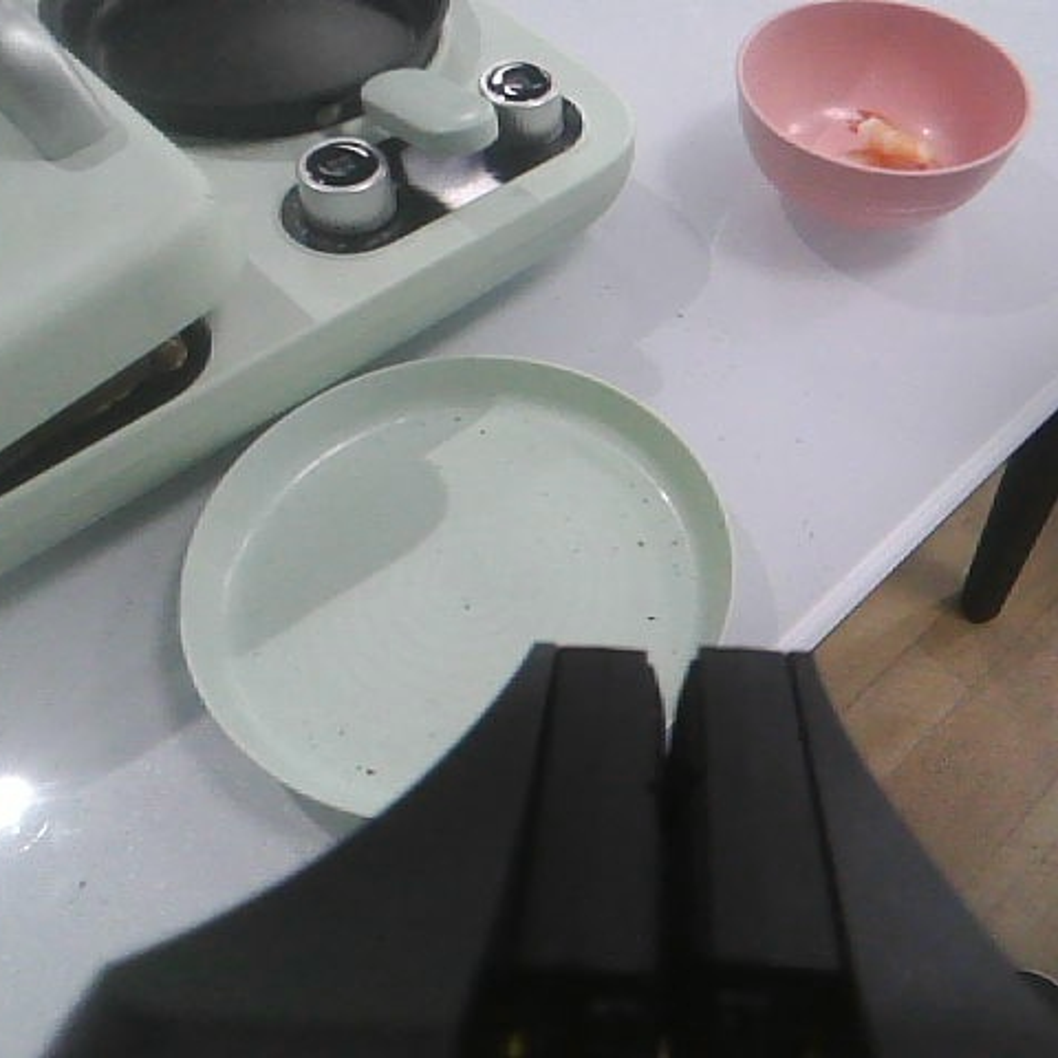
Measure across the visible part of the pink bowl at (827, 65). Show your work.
Actual size ≈ 13.3 cm
Edges: (741, 113), (1028, 113)
Apparent size = 1028 - 741 = 287 px
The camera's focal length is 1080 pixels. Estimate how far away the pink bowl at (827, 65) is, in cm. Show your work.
Distance = focal length × actual size / apparent size = 1080 × 13.3 / 287 = 50.0 cm
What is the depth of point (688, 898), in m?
0.08
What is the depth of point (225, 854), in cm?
32.8
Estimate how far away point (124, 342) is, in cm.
32.6
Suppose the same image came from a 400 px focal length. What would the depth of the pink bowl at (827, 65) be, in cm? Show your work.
Distance = focal length × actual size / apparent size = 400 × 13.3 / 287 = 18.5 cm
